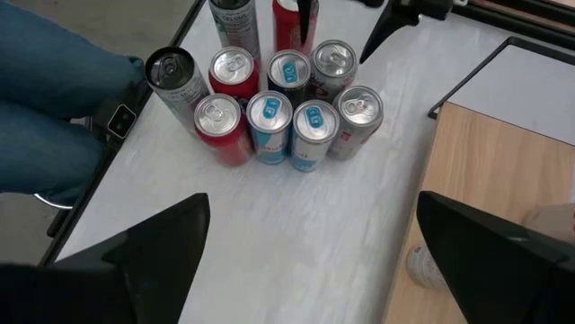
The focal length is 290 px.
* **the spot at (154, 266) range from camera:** 7.0 cm
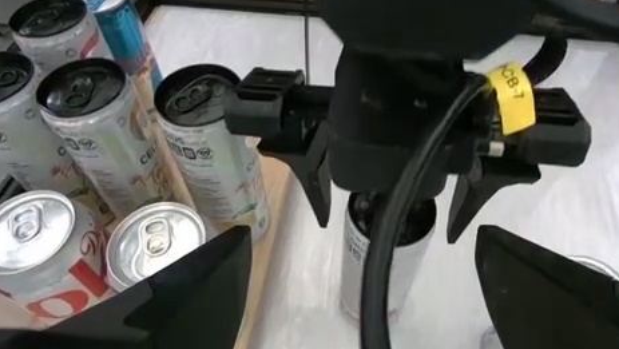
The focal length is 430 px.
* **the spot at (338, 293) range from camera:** 39.3 cm
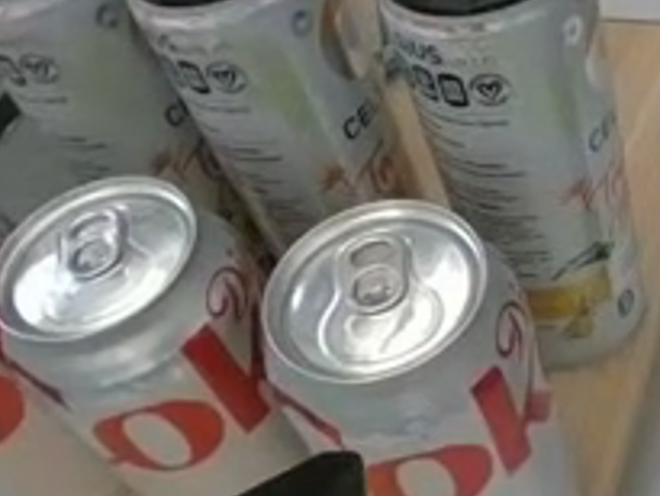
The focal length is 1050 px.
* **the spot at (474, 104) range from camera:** 27.3 cm
